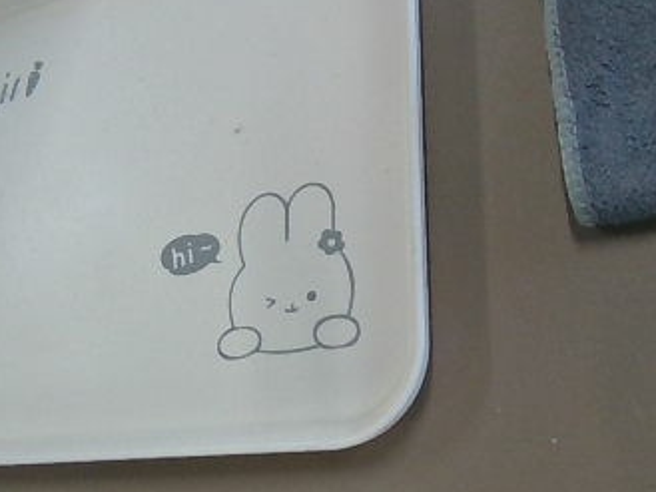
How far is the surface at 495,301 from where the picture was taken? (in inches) 11.8 in
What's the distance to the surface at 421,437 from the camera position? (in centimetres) 30.2 cm
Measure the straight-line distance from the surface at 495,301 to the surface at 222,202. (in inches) 4.8 in
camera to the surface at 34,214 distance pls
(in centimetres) 41.7 cm
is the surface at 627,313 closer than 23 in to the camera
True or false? true
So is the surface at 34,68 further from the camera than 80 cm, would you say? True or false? false
